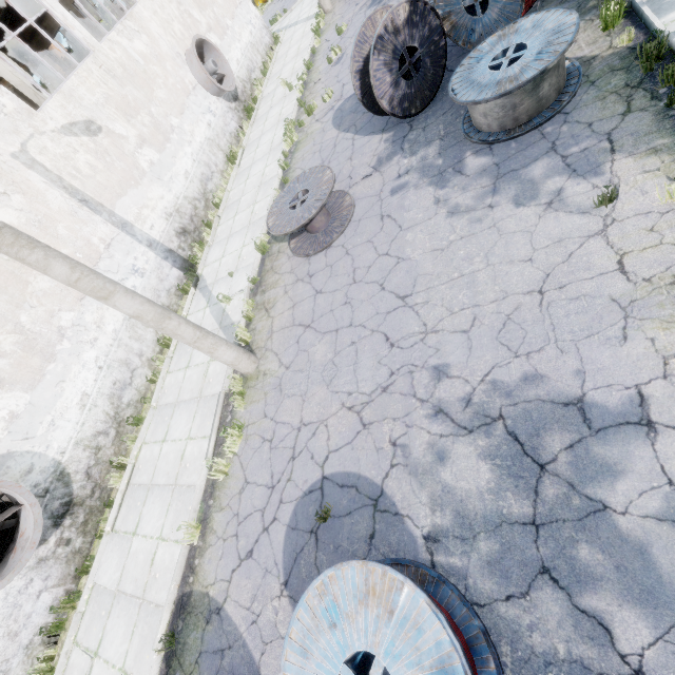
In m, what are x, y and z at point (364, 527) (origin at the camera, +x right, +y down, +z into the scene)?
(0.37, 2.61, 4.63)

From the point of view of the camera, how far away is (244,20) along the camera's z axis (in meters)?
18.6

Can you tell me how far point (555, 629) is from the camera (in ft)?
10.5

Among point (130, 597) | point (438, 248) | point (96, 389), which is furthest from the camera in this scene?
point (96, 389)

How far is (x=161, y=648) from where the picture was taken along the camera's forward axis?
564cm

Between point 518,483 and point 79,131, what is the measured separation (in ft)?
45.5

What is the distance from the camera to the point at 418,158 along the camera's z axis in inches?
299

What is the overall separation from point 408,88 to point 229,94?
1221cm

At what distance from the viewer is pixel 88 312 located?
9133 mm

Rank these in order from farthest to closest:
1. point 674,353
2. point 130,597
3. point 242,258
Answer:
point 242,258 → point 130,597 → point 674,353

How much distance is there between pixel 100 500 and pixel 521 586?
30.9ft

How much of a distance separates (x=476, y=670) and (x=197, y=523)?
5.02 m

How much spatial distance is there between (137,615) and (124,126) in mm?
13611

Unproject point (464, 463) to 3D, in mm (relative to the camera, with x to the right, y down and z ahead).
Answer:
(1611, 1597, 4277)

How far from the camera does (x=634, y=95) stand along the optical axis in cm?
522

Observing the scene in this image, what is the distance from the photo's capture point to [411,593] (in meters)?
3.22

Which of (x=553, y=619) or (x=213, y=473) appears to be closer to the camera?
(x=553, y=619)

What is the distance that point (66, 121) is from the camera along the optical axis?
9750 millimetres

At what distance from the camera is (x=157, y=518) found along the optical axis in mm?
7211

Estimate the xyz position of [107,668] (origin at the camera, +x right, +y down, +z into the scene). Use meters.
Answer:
(-4.20, 6.03, 6.16)

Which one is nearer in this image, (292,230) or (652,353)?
(652,353)

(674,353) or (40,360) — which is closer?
(674,353)

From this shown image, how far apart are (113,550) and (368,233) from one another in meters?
9.04
